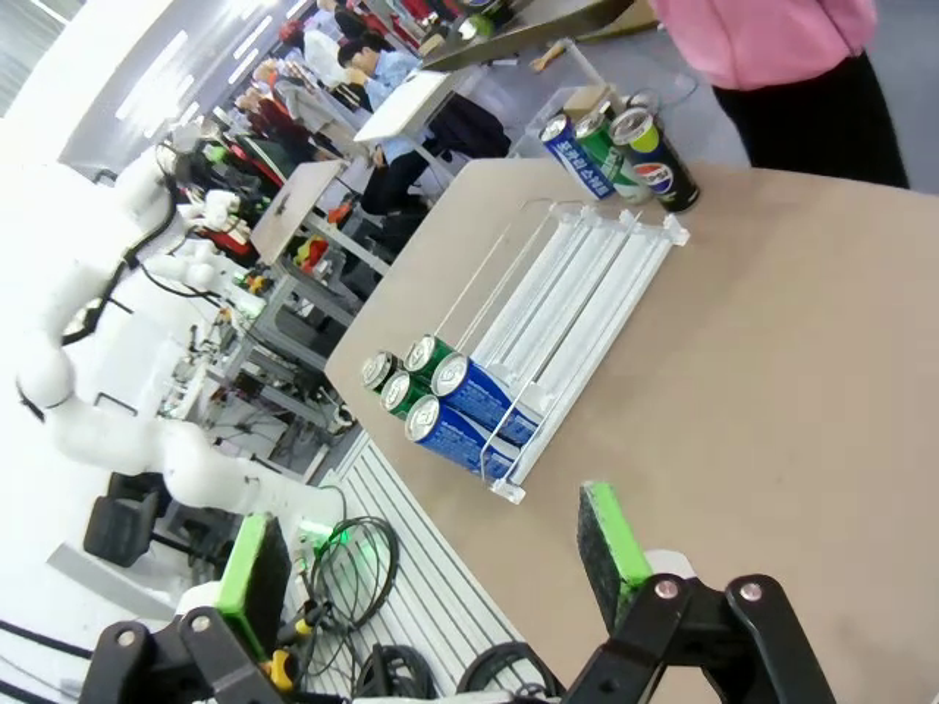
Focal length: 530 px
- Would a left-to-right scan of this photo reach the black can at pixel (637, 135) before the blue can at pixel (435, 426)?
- no
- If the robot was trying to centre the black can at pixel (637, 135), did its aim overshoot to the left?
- yes
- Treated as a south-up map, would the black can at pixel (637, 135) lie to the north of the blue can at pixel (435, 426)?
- no
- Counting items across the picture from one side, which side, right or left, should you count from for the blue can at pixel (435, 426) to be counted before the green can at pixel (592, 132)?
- left
